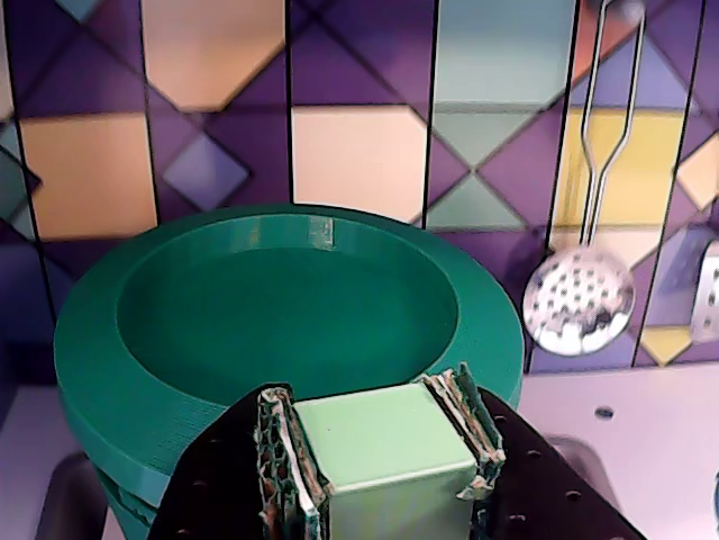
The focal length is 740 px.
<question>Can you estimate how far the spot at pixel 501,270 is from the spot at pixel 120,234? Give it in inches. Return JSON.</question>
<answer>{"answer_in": 7.5}</answer>
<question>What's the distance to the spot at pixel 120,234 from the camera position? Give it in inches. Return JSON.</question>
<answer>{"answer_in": 13.6}</answer>
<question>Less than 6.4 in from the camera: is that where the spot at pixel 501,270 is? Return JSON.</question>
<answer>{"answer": false}</answer>
